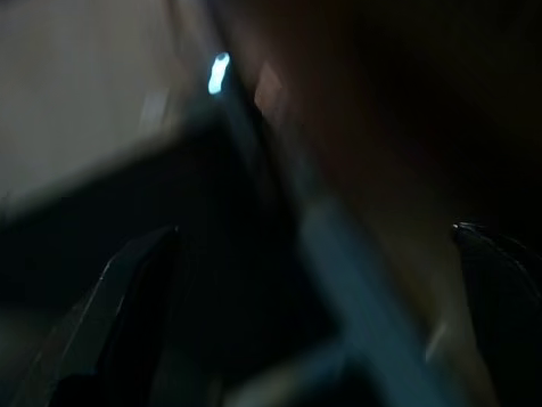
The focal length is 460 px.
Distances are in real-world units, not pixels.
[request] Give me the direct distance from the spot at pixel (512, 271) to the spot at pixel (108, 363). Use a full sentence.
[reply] A string stretched from the spot at pixel (512, 271) to the spot at pixel (108, 363) would measure 7 centimetres.
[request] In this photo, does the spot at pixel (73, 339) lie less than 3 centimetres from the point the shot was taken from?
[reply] No
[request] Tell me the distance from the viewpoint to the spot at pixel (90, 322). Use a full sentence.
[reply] As far as I can tell, the spot at pixel (90, 322) is 8 centimetres from the camera.
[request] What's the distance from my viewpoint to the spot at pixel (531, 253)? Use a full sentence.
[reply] The estimated depth of the spot at pixel (531, 253) from the camera is 9 centimetres.
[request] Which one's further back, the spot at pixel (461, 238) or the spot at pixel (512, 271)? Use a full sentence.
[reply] Comparing the spot at pixel (461, 238) with the spot at pixel (512, 271), the object at greater depth is the spot at pixel (461, 238).
